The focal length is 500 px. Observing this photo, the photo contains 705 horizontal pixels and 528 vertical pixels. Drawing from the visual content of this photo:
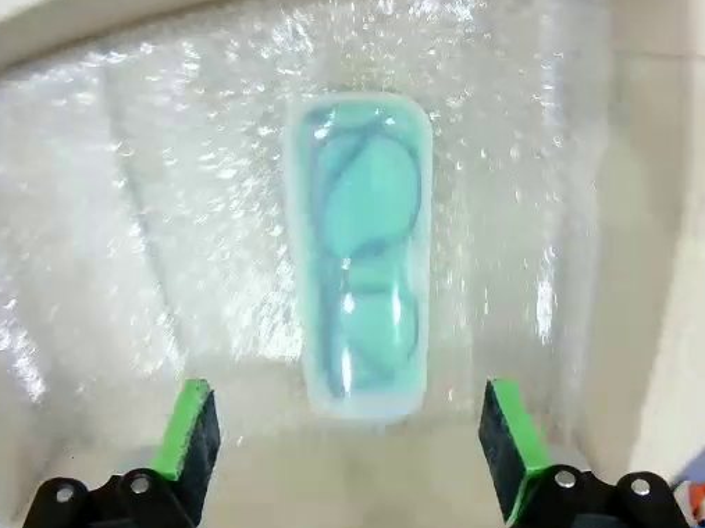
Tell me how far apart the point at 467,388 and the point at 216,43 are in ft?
0.742

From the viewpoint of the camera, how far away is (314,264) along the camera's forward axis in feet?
0.723

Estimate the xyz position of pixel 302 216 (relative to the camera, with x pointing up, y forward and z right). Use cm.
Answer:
(2.1, 21.5, -2.2)

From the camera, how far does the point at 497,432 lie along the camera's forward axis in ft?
0.396

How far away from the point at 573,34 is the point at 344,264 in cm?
14.3

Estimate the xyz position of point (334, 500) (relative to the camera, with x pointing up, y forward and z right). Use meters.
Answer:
(-0.128, 0.252, -0.011)

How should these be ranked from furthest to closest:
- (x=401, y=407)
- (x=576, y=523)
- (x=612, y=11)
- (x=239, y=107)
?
(x=401, y=407) → (x=239, y=107) → (x=612, y=11) → (x=576, y=523)

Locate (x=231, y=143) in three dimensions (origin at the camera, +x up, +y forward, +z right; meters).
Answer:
(0.056, 0.225, -0.057)

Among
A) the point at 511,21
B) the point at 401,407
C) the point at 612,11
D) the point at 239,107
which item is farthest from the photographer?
the point at 401,407

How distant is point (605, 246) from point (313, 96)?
0.145m

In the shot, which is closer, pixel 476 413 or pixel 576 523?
pixel 576 523

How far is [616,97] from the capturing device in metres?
0.171

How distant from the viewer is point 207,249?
0.816 ft

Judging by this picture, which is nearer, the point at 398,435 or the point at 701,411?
the point at 701,411

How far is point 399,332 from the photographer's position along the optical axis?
0.778 feet

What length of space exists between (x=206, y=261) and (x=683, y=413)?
0.246m

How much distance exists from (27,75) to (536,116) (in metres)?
0.254

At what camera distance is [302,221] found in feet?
0.707

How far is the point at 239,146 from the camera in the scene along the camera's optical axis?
0.226 m

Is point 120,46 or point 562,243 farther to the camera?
point 562,243

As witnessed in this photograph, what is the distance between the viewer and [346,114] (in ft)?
0.652

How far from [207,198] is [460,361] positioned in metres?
0.161

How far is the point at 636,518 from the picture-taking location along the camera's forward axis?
77 mm
